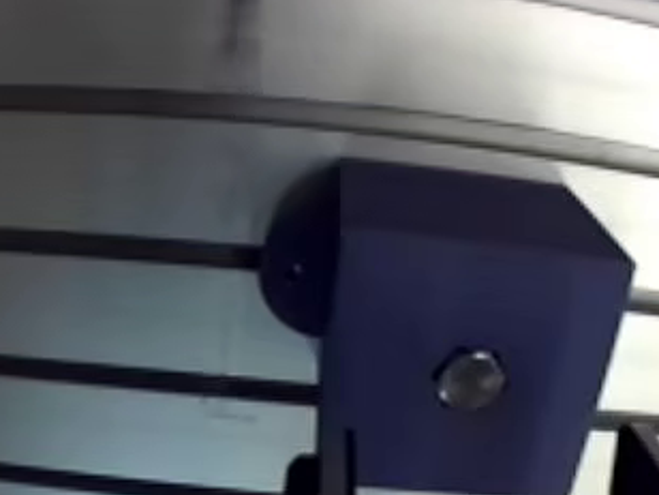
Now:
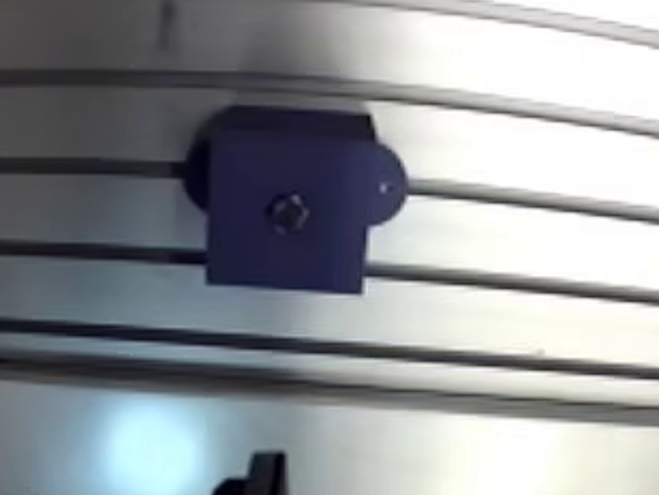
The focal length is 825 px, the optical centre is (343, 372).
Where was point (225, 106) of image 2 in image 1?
[330, 158]
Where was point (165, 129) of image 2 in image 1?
[230, 191]
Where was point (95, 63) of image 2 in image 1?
[114, 78]
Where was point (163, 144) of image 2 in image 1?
[226, 215]
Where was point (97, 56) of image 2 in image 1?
[117, 67]
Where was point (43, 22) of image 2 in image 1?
[29, 8]
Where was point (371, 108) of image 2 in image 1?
[564, 174]
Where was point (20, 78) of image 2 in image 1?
out of view
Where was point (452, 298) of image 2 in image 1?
hidden
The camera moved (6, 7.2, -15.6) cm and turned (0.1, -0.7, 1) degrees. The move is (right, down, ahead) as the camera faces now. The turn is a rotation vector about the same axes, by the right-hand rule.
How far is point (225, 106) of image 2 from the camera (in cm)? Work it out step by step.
Match in image 1: (330, 158)
Lens distortion: too large to triangulate
Depth by eye ≈ 41.3 cm
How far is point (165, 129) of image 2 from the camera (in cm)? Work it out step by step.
Match in image 1: (230, 191)
Lens distortion: too large to triangulate
Depth by eye ≈ 41.9 cm
